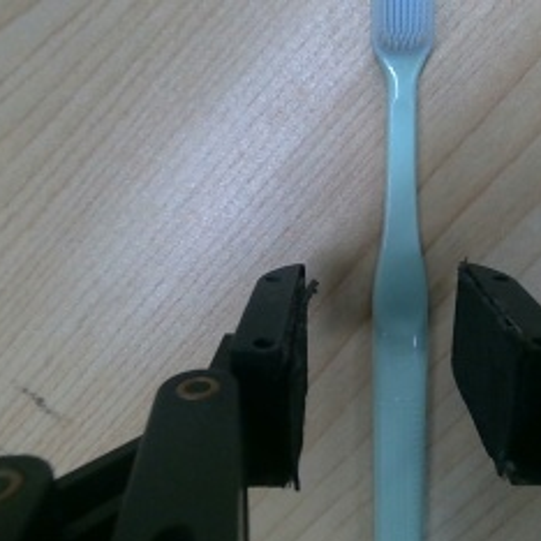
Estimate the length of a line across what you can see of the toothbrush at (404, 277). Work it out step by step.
Real span ≈ 1.1 cm
Opposite edges: (375, 277), (426, 277)
Apparent span = 426 - 375 = 51 px
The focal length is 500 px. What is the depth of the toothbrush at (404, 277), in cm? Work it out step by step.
Depth = focal length * real span / apparent span = 500 * 1.1 / 51 = 10.8 cm
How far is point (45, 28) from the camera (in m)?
0.110
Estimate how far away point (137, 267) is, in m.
0.122
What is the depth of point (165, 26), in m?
0.108
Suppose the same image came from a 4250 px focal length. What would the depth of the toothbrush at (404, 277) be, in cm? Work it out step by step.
Depth = focal length * real span / apparent span = 4250 * 1.1 / 51 = 91.7 cm
